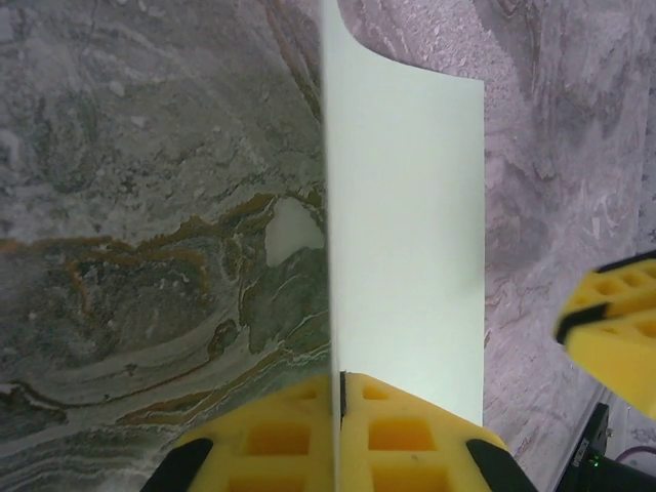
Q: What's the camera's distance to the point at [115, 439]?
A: Depth: 3.3 in.
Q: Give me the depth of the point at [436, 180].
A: It's 6.4 in away.
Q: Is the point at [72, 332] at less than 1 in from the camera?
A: nope
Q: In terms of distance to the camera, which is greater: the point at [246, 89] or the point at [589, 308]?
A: The point at [589, 308] sits farther back.
